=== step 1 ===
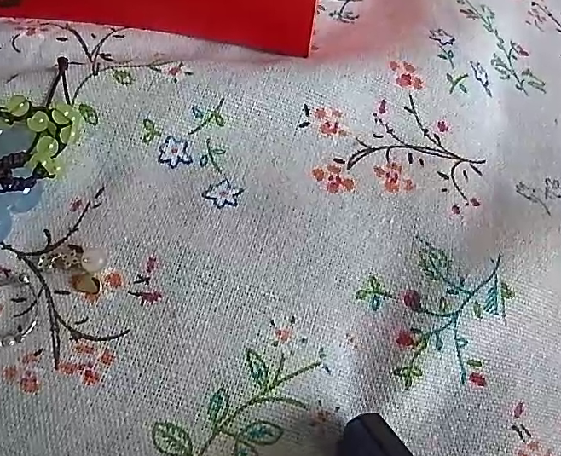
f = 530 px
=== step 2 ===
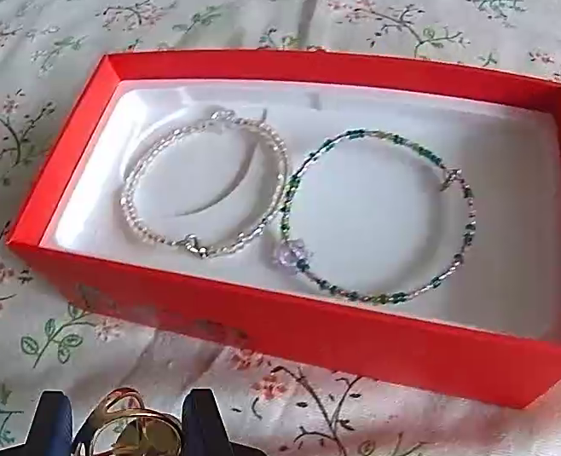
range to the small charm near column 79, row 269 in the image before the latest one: 0.12m.
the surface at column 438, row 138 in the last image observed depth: 0.17m.
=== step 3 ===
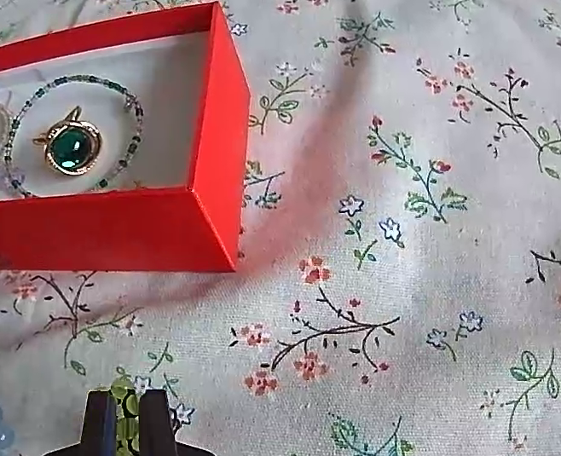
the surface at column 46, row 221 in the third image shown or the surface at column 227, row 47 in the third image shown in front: The surface at column 46, row 221 in the third image shown.
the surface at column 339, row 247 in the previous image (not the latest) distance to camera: 0.16m.
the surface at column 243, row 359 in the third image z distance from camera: 0.18m.
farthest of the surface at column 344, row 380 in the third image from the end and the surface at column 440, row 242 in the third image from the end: The surface at column 440, row 242 in the third image from the end.
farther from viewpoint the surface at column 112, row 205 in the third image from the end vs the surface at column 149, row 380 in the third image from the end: The surface at column 112, row 205 in the third image from the end.
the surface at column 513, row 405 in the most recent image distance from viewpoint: 0.17m.
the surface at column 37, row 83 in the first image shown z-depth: 0.13m.
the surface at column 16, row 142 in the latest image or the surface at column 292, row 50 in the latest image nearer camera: The surface at column 16, row 142 in the latest image.
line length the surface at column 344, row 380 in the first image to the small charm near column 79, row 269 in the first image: 0.07m.
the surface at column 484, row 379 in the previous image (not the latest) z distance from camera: 0.14m.
